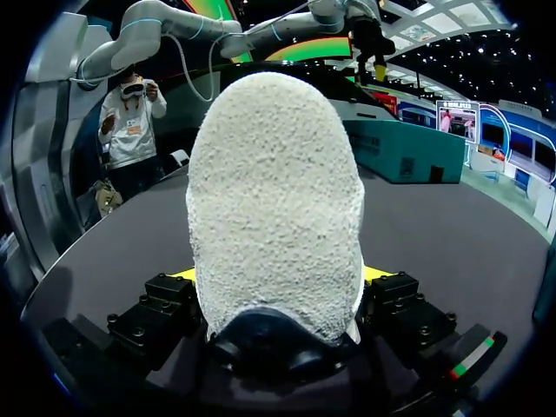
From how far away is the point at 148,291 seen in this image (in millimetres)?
62

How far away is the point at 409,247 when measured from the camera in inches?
6.40

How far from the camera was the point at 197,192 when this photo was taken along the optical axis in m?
0.06

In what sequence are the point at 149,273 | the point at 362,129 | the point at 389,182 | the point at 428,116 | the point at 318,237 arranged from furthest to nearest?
the point at 428,116, the point at 362,129, the point at 389,182, the point at 149,273, the point at 318,237

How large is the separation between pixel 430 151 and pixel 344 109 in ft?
7.96

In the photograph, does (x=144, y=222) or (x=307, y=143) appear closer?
(x=307, y=143)

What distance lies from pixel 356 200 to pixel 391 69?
7160mm

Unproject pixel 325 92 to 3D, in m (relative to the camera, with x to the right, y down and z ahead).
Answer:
(0.628, -1.563, 2.309)

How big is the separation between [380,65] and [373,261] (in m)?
0.41

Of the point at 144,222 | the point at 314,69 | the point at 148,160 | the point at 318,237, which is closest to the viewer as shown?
the point at 318,237

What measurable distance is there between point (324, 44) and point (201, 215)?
580.9cm

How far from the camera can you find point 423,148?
32.2 cm

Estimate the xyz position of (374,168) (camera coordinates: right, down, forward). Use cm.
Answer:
(24.3, -8.1, 43.6)

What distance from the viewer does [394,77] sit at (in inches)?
173.42

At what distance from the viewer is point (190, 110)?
2.25 metres

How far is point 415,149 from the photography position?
0.32 meters

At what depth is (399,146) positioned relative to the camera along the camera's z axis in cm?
32.7

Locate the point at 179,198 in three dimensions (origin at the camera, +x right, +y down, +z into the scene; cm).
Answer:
(-20.2, -0.3, 32.3)

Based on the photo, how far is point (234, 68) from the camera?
2.15 meters

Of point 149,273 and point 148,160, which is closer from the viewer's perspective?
point 149,273

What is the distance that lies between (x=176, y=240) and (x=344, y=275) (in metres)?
0.20

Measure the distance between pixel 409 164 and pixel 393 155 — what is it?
1.81 inches

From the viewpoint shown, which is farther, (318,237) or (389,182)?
(389,182)
